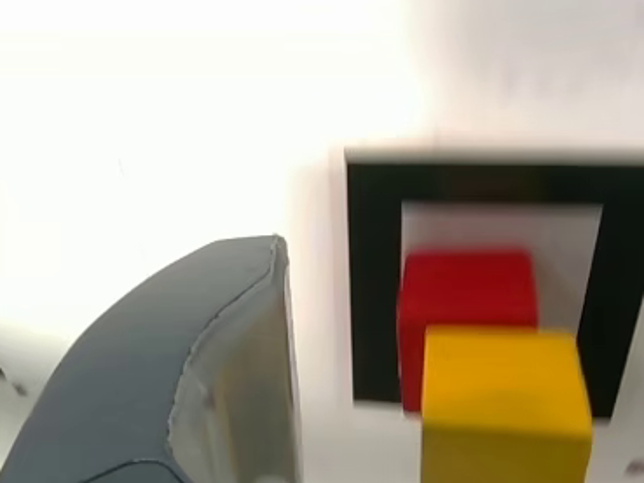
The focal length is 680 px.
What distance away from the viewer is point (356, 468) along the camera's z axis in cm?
29.1

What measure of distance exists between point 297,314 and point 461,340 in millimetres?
80

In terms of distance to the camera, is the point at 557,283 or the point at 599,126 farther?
the point at 557,283

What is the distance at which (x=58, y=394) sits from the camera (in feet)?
0.272

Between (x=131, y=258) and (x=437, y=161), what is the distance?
0.118 metres

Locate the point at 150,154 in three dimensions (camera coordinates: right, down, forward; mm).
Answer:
(-58, -29, 232)

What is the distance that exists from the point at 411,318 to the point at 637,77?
91mm

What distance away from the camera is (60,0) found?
0.211 metres

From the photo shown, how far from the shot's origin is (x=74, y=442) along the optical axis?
75 millimetres

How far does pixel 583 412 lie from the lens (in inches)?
6.55

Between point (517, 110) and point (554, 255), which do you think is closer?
point (517, 110)

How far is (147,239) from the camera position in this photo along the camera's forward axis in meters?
0.249

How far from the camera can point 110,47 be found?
0.216 m

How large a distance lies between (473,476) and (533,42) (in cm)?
11.9

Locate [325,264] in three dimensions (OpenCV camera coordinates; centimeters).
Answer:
(0.1, 0.8, 24.3)

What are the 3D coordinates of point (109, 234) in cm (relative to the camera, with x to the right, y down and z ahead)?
(-7.9, -0.2, 25.1)

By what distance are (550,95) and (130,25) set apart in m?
0.126

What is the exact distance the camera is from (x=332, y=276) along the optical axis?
24.5 centimetres

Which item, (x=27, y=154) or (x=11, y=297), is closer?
(x=27, y=154)

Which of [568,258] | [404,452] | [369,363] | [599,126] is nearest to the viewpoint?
[599,126]

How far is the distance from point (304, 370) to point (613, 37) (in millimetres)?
156

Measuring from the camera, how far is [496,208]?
222 millimetres

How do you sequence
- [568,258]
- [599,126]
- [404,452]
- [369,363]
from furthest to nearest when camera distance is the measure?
[404,452] > [369,363] > [568,258] > [599,126]
